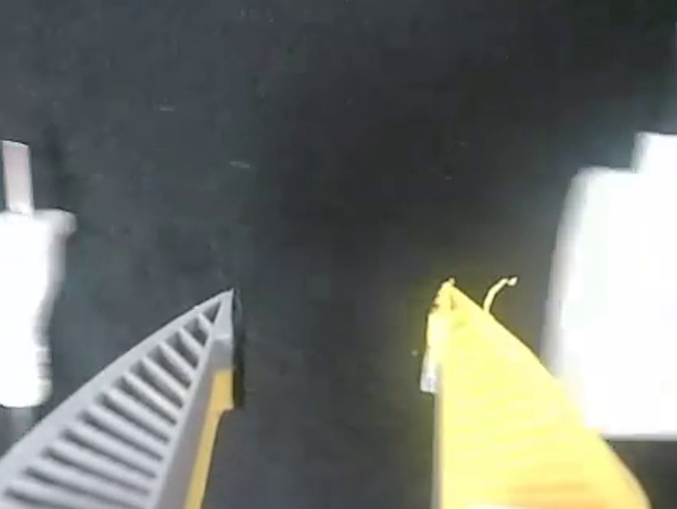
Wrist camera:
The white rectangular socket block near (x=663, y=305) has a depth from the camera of 0.125 m.
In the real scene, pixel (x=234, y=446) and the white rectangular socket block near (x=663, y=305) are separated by 0.088 m, point to point.
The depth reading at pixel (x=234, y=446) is 0.153 m.
